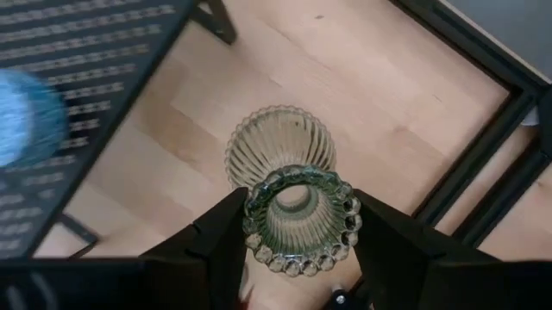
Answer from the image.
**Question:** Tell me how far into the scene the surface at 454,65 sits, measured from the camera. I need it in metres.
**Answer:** 0.32 m.

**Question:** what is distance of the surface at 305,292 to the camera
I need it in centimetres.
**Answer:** 35 cm.

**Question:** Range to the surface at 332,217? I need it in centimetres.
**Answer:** 9 cm.

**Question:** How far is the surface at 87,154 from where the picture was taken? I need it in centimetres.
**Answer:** 20 cm.

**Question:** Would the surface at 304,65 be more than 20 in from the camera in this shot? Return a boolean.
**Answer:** False

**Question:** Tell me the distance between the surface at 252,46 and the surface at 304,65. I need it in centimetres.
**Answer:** 6 cm.

